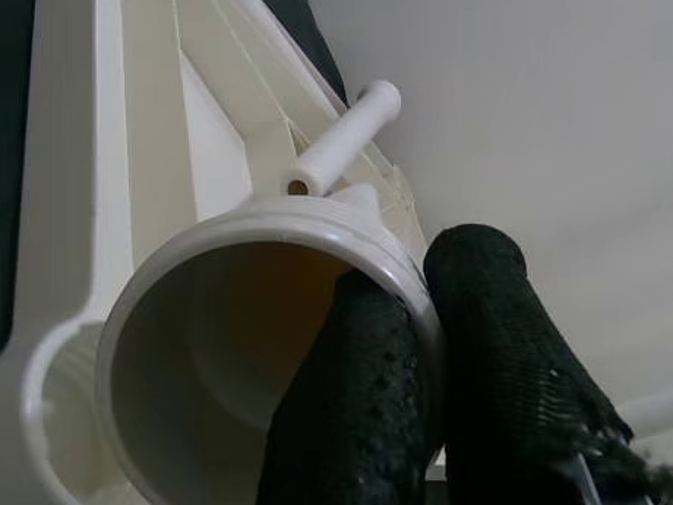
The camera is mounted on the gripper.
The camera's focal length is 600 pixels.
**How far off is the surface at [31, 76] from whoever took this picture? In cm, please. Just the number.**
22

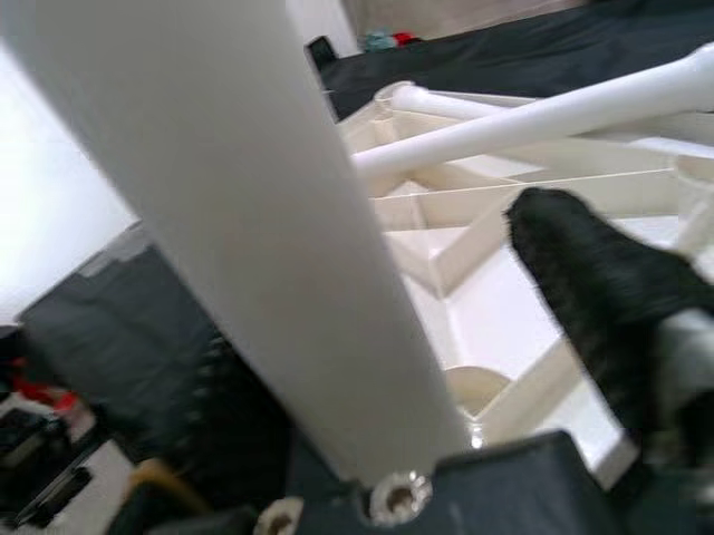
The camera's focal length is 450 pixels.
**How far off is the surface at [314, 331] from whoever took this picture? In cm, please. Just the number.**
7

